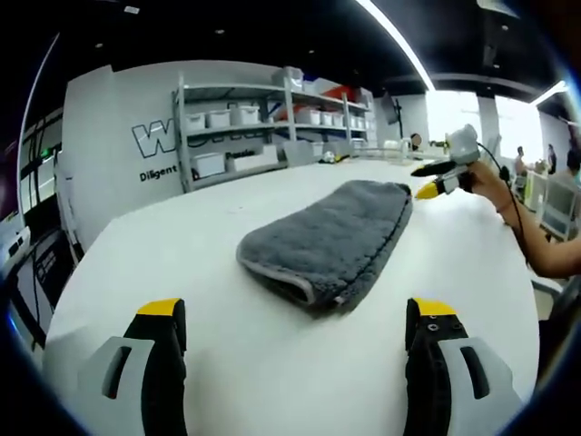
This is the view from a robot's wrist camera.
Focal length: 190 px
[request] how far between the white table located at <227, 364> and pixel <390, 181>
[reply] Roughly 69.3 cm.
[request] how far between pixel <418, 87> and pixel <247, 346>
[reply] Roughly 636.0 cm.
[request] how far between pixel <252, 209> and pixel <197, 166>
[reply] Roughly 195.4 cm.
